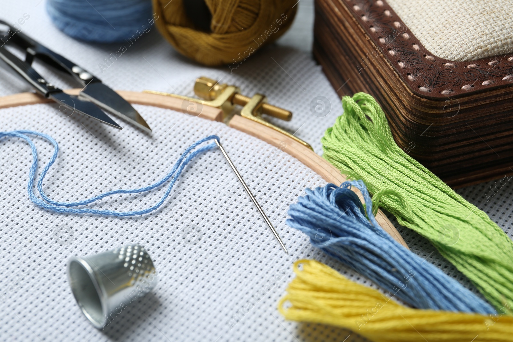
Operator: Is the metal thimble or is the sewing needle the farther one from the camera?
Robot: The sewing needle.
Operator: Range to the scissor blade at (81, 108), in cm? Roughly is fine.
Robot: 22cm.
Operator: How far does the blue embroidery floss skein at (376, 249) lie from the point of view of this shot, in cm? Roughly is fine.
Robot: 18cm.
